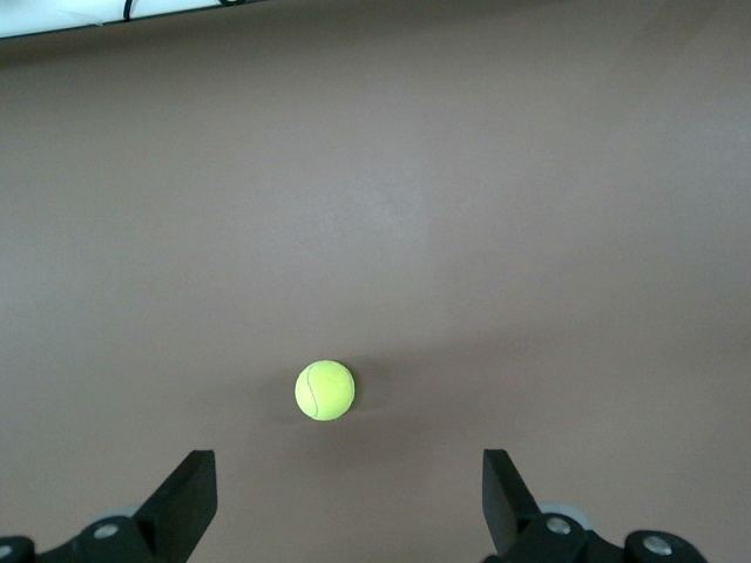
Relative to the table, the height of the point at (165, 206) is 0 millimeters.
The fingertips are 377 millimeters off the table.
